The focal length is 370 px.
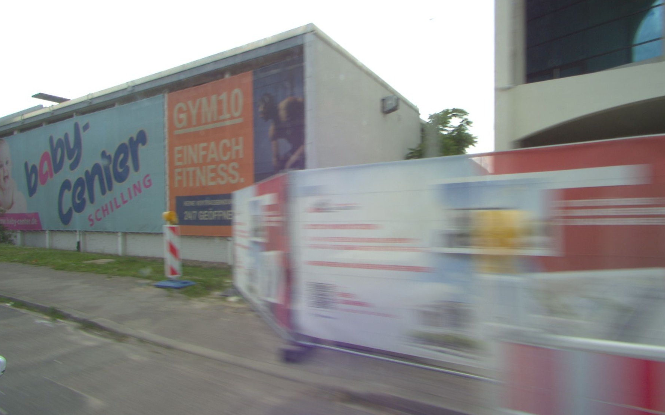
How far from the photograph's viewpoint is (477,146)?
21976 millimetres

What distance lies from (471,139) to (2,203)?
3147cm

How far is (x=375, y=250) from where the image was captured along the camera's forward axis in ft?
11.5

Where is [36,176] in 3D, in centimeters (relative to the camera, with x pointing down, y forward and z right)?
(-181, 2231, -1810)

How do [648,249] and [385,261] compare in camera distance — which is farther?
[385,261]

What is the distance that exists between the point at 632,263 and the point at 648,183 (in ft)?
1.74

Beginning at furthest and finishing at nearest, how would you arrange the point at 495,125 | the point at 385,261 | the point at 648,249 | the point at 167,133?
the point at 167,133
the point at 495,125
the point at 385,261
the point at 648,249

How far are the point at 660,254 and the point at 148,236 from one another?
18.5 meters

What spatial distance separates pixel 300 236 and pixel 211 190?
38.8 ft

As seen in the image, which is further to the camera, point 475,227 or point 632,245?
point 475,227

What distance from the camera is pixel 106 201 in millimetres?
18476

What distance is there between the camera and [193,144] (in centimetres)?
1533

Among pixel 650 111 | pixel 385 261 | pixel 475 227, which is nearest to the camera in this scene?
pixel 475 227

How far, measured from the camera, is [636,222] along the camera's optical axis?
8.22 feet

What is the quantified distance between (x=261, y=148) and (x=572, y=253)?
39.2ft

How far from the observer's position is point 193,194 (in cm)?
1533

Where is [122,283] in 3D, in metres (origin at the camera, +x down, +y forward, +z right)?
(1.58, 7.81, -4.51)

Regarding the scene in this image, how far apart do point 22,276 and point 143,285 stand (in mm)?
3584

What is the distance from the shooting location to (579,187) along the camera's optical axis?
8.76ft

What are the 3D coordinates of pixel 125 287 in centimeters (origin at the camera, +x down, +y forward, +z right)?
(159, 741, -423)

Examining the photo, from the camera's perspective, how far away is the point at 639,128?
12.5 metres

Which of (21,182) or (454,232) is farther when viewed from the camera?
(21,182)

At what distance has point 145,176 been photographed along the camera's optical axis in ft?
55.6
